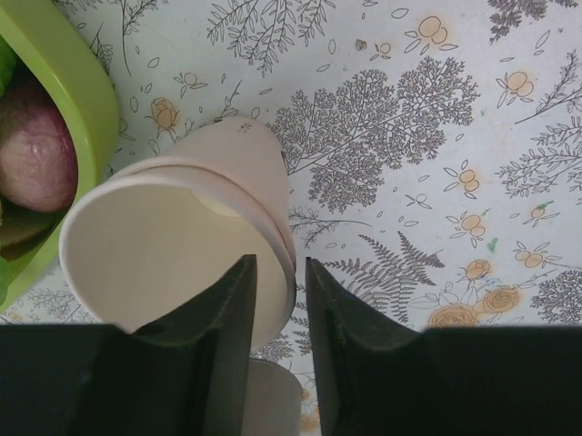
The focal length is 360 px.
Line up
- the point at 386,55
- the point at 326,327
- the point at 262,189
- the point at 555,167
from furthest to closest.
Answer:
1. the point at 555,167
2. the point at 386,55
3. the point at 262,189
4. the point at 326,327

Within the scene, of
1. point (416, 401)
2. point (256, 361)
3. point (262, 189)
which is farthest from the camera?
point (256, 361)

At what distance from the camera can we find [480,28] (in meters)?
0.189

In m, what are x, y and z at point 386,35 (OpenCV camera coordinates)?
(0.056, -0.102, 0.195)

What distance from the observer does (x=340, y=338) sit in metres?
0.069

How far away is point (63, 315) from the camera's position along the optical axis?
345 mm

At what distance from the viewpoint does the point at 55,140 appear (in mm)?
184

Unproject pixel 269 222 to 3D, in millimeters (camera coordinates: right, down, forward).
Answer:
(-5, 1, 133)

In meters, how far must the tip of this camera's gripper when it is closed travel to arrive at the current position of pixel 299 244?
0.125

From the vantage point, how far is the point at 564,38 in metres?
0.188

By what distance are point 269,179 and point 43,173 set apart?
0.404ft

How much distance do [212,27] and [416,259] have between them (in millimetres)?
210

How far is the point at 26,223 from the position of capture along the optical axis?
0.223 m

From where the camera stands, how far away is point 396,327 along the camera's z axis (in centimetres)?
7.6

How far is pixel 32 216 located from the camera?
22.4 centimetres

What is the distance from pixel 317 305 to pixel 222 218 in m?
0.141

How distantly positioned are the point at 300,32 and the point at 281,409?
304 mm

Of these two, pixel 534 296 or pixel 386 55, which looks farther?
pixel 534 296

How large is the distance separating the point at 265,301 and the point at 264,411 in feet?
0.648

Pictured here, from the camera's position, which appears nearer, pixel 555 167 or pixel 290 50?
pixel 290 50

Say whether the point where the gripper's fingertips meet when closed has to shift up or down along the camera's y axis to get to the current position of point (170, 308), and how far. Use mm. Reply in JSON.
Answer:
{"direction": "down", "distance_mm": 24}

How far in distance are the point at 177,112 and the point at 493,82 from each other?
19.0cm

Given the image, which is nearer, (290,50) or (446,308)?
(290,50)

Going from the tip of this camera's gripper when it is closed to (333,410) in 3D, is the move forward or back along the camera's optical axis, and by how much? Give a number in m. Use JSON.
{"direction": "back", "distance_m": 0.083}

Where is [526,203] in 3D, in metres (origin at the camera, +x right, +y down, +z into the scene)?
(0.164, -0.012, 0.239)

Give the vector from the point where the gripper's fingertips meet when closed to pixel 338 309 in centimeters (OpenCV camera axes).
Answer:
(1.5, 0.4, -6.1)

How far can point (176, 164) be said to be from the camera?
132 mm
